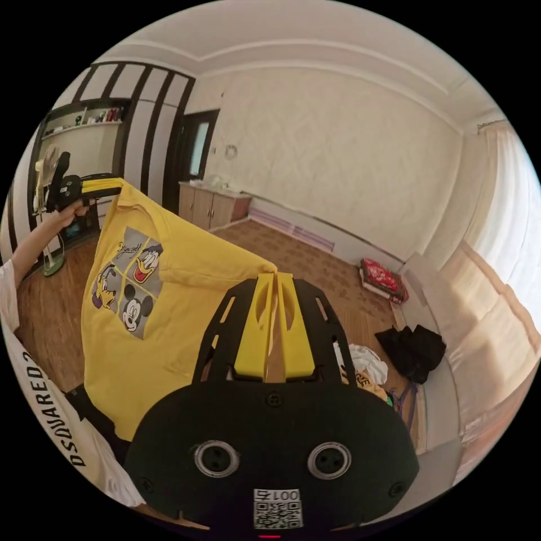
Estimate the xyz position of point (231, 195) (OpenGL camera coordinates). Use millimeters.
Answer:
(-548, 1117, -2024)

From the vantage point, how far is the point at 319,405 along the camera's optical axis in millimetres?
42

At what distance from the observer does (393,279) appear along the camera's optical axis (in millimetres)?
1673

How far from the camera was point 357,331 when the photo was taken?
1.041 metres

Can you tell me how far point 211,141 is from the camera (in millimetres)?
2154

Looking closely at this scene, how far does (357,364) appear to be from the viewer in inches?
25.96

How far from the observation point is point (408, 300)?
1468 millimetres

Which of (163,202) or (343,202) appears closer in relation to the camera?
(343,202)

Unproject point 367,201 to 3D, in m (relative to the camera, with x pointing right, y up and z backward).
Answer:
(1.315, 1.006, -1.803)

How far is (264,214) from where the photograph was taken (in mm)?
2383

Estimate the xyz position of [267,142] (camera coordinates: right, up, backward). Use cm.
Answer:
(-4.6, 198.6, -190.1)

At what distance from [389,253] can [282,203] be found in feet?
5.879

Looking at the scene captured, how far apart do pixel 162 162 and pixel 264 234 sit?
9.234ft

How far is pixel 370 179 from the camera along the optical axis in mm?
1655

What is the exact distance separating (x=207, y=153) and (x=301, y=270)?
276.9 cm

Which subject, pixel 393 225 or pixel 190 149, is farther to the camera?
pixel 190 149

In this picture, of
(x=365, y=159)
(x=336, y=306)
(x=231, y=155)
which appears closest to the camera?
(x=336, y=306)

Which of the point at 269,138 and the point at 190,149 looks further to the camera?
the point at 190,149

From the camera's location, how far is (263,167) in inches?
82.78

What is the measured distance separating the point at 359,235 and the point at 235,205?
183.3cm

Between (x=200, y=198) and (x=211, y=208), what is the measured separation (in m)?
0.263

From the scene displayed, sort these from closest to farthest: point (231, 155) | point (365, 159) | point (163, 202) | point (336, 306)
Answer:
point (336, 306) < point (365, 159) < point (231, 155) < point (163, 202)

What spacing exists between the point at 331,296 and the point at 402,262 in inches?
62.73
